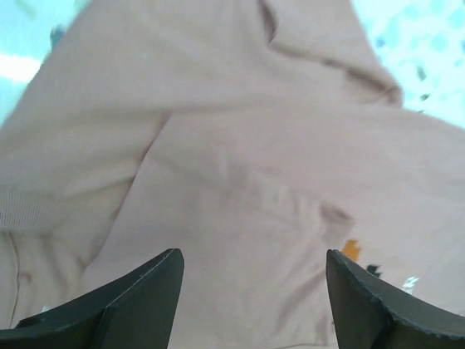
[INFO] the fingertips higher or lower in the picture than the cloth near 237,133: lower
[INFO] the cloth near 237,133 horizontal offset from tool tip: 1.5 cm left
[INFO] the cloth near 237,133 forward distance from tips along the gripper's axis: 10.6 cm
